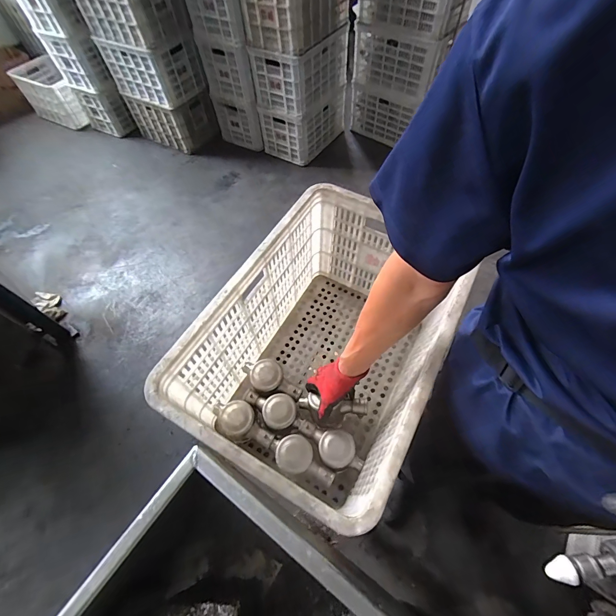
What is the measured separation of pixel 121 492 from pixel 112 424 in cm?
27.9

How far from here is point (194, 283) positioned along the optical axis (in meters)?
1.724

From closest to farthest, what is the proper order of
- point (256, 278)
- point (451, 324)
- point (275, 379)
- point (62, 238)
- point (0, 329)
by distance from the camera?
point (451, 324)
point (256, 278)
point (275, 379)
point (0, 329)
point (62, 238)

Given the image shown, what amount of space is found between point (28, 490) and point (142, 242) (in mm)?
1235

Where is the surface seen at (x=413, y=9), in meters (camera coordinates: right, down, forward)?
(0.583, -1.650, 1.788)

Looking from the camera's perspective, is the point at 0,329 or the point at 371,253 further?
the point at 0,329

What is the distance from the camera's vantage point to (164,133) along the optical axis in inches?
80.04

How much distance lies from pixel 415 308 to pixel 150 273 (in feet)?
5.450

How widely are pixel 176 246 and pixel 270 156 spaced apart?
3.167ft

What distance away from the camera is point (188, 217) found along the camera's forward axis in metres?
1.924

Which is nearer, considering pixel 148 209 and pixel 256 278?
pixel 256 278

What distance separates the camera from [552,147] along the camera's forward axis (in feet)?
0.577

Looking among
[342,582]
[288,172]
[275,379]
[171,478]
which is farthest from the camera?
[288,172]

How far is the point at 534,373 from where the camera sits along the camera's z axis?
33.5cm

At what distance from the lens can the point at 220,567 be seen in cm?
50.9

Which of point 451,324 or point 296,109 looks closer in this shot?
point 451,324

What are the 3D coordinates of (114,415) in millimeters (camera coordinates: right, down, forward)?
(-821, 456, 1373)

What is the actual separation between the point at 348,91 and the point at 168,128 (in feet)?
4.279

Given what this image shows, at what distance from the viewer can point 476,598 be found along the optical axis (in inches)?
42.69

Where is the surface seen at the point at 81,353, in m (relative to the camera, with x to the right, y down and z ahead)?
(-1.091, 0.218, 1.552)

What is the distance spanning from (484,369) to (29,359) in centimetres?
178.9

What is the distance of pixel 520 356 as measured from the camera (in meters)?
0.350

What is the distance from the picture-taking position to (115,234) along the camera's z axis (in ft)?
6.096
